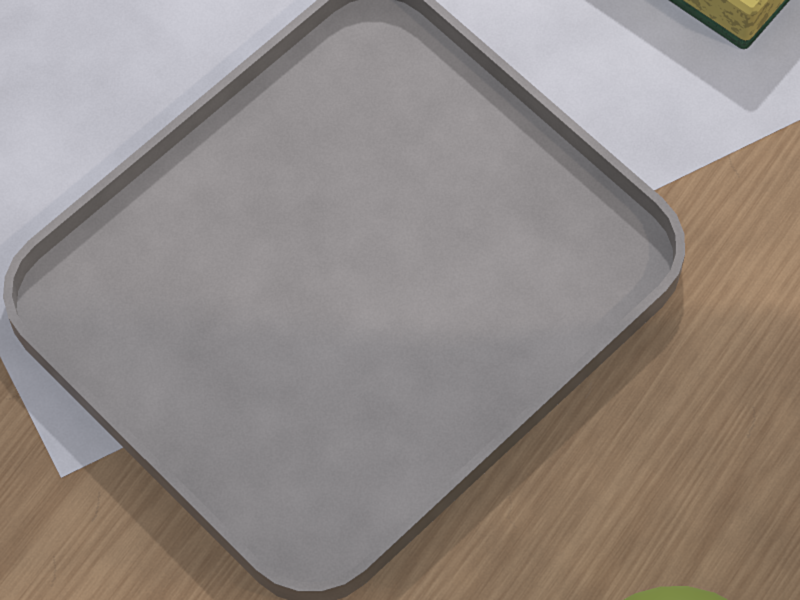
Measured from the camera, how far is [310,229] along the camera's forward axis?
0.95 m

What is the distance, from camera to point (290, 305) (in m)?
0.94

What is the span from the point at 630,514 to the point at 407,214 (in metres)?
0.14

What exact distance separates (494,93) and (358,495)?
173 millimetres

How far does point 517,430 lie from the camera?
2.977 feet

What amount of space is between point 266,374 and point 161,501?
6.1 cm

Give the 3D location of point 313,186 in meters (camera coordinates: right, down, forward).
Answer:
(-0.033, -0.043, 0.960)

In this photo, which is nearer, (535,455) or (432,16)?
(535,455)

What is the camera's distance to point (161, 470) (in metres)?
0.90

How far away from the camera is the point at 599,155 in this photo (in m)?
0.95

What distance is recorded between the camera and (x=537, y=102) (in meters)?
0.96

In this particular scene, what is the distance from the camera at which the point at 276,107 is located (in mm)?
975

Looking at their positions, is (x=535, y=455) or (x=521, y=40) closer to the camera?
(x=535, y=455)

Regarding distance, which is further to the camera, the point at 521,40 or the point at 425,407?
the point at 521,40

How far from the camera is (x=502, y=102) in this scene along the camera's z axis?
97.5 cm

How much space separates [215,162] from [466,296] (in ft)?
0.36

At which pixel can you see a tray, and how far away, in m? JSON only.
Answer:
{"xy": [343, 287], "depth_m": 0.942}

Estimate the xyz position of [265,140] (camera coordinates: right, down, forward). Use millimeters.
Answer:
(-52, -61, 969)
